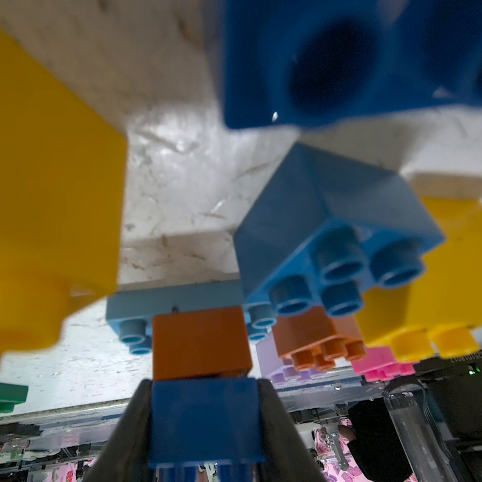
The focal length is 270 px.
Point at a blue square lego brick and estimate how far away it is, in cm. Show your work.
Pixel: (205, 412)
Endpoints: (151, 424), (259, 418)
Apparent span = sqrt((259 - 151)^2 + (424 - 418)^2) = 108 px
Physical span: about 3.0 cm
Depth = focal length * physical span / apparent span = 270 * 3.0 / 108 = 7.5 cm
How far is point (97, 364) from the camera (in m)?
0.164
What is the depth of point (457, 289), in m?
0.069
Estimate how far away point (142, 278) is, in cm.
8.9
